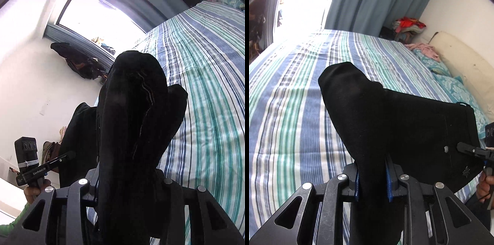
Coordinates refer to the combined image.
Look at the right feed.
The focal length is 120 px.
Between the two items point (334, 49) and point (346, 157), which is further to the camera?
point (334, 49)

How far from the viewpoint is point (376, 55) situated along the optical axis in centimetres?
77.8

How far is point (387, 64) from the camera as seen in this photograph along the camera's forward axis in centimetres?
74.6

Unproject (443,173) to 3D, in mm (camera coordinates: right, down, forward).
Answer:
(131, 92, 169)

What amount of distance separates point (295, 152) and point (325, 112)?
152 mm

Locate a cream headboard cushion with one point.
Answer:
(477,75)

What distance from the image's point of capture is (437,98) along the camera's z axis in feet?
2.236

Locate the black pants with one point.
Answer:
(392,120)

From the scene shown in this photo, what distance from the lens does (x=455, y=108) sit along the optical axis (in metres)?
0.207

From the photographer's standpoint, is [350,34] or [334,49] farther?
[350,34]

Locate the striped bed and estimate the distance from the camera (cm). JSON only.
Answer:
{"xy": [279, 113], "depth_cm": 27.8}

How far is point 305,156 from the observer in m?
0.240

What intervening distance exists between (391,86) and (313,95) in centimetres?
38.3

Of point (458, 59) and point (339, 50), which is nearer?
point (339, 50)

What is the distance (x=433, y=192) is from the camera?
0.223 ft

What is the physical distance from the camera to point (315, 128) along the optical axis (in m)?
0.295

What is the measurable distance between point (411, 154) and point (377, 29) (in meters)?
2.243

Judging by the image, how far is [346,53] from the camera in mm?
654

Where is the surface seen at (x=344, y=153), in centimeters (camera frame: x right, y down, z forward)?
(-6.8, 7.6, 27.9)

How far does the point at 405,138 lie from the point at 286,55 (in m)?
0.767
